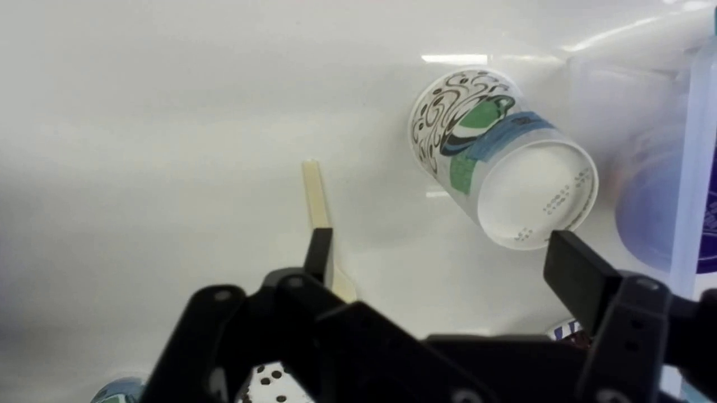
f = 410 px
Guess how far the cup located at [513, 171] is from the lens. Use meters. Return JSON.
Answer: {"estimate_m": 0.19}
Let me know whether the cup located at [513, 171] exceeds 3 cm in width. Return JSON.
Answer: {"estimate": true}
